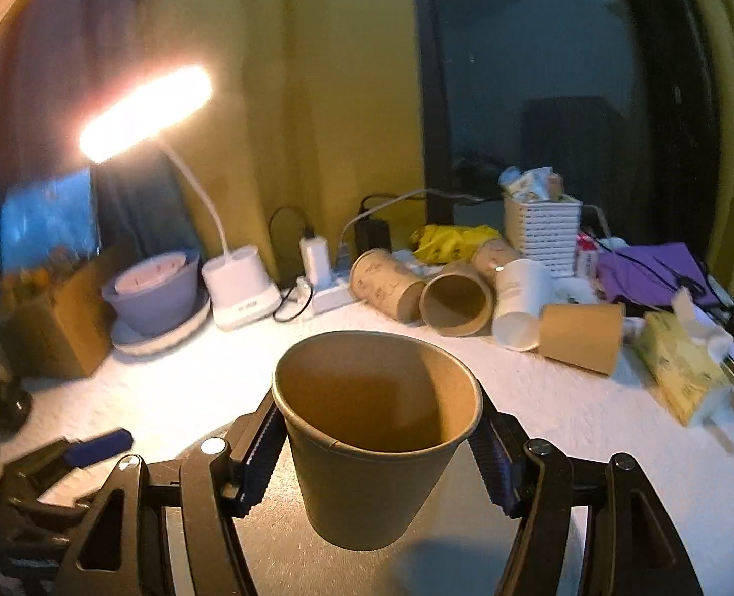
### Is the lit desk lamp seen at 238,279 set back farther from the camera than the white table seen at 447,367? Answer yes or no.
yes

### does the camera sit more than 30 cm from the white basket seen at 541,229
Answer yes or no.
yes

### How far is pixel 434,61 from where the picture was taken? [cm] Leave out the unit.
38.2

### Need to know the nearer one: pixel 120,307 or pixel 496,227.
pixel 120,307

